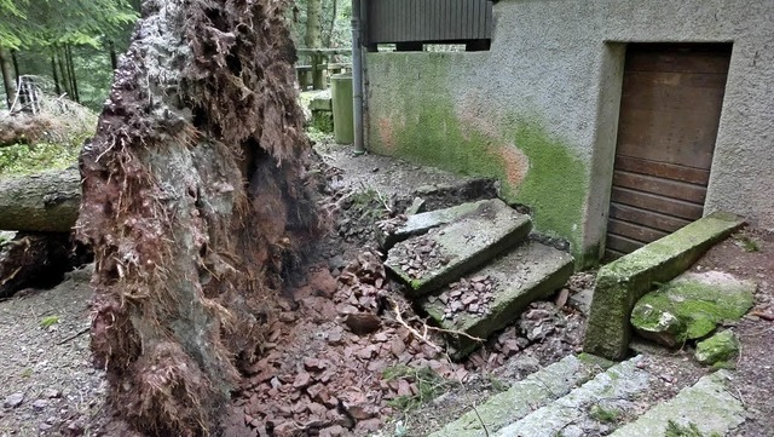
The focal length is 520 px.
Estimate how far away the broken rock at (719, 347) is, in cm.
228.7
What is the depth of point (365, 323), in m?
3.664
